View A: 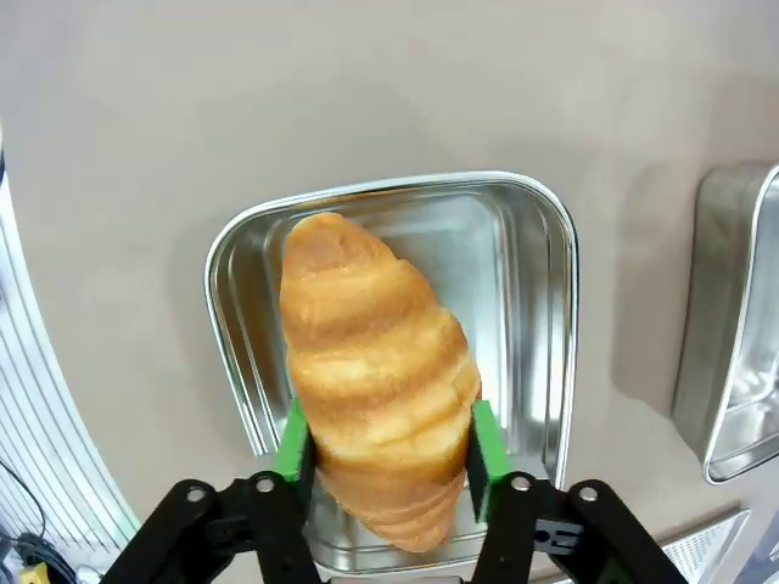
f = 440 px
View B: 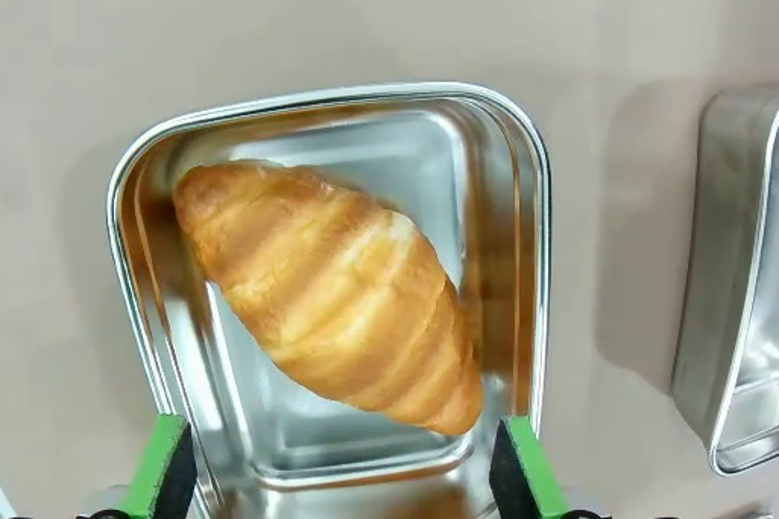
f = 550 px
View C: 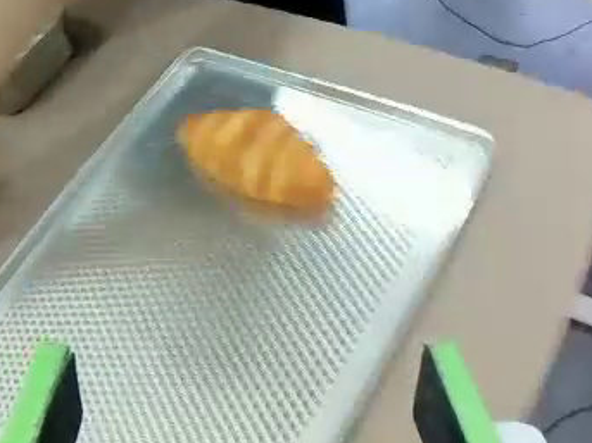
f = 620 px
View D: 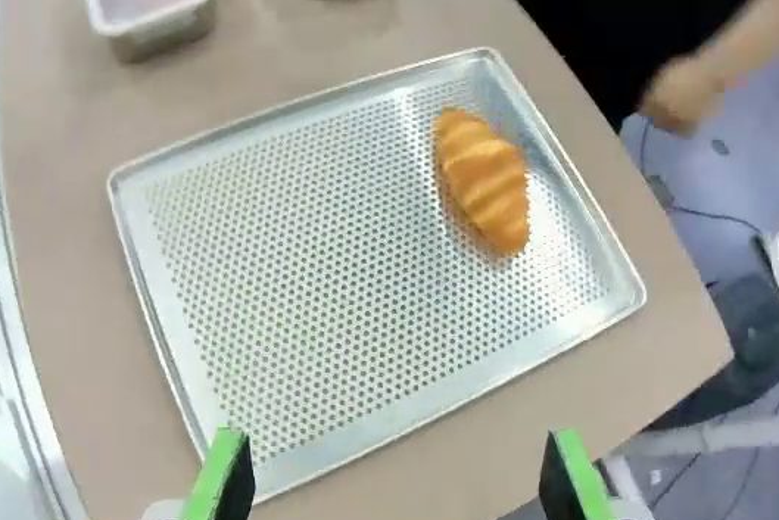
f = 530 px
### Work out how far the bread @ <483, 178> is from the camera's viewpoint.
42.7 cm

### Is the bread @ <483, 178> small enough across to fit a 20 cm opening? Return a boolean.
True

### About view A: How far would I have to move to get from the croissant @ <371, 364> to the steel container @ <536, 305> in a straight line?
9.7 cm

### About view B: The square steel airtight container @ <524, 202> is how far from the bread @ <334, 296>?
6.6 cm

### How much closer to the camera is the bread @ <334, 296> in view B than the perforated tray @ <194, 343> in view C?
25.8 cm

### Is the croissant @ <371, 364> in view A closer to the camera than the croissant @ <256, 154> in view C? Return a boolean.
True

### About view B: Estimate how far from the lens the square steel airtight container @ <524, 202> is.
16.2 cm

